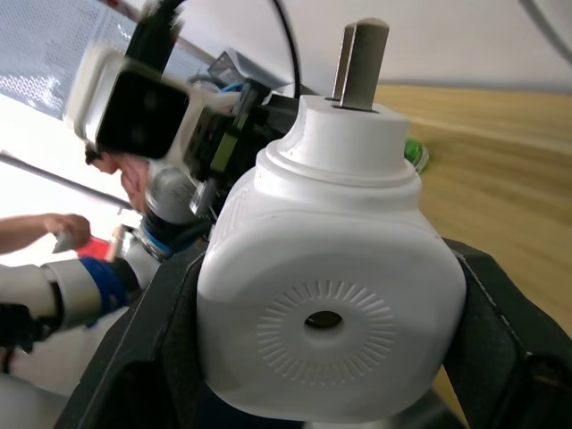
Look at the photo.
From the viewpoint of this photo, point (298, 268) is 6.8 cm away.
In camera coordinates, point (250, 387) has a depth of 8.2 cm.
The depth of point (329, 133) is 6.8 cm.
